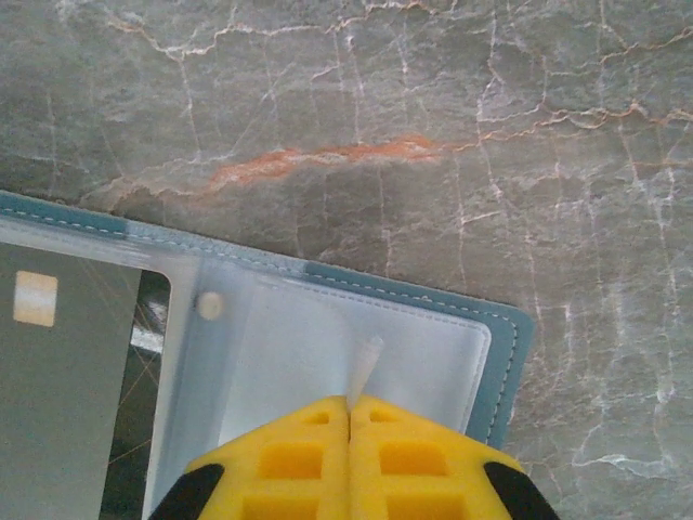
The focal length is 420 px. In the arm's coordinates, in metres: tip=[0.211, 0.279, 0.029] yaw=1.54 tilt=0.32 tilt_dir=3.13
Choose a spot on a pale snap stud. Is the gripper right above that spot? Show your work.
Pale snap stud: pixel (210, 306)
Spot straight below the gripper: (352, 388)
Gap right in the image ≈ -0.035 m
Gap up in the image ≈ 0.021 m
Image right, in the arm's axes = (cos(yaw), sin(yaw)) = (cos(1.54), sin(1.54)) = (0.031, 1.000)
Image up, in the arm's axes = (-sin(yaw), cos(yaw)) = (-1.000, 0.031)
Move = gap right × image right + gap up × image up = -0.035 × (0.031, 1.000) + 0.021 × (-1.000, 0.031) = (-0.022, -0.034) m
Goal = tip + move = (0.211, 0.279) + (-0.022, -0.034) = (0.189, 0.245) m
Length of the move = √((-0.022)² + (-0.034)²) = 0.040 m
Lined up (within 0.02 m)? 0.040 ≥ 0.02, so no
